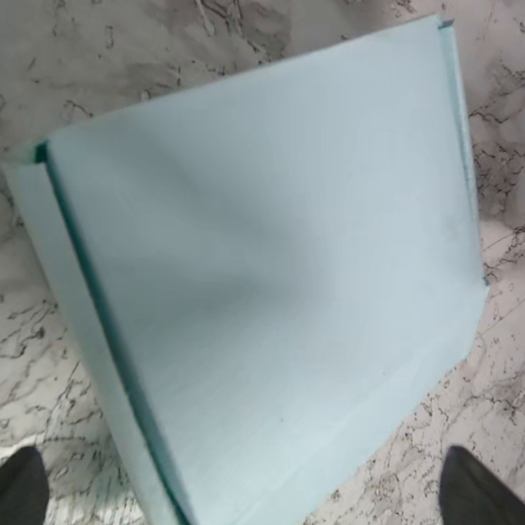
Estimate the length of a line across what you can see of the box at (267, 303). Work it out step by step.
Actual span ≈ 12.7 cm
Edges: (225, 78), (308, 513)
Span in pixels = √((308 − 225)² + (513 − 78)²) = 443 px
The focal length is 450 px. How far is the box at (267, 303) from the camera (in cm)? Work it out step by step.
Distance from the camera = focal length × actual span ÷ span in pixels = 450 × 12.7 ÷ 443 = 12.9 cm
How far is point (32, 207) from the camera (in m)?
0.091
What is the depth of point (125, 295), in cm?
10.0
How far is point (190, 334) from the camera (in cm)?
11.0
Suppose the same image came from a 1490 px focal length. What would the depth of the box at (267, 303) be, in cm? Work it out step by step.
Distance from the camera = focal length × actual span ÷ span in pixels = 1490 × 12.7 ÷ 443 = 42.7 cm
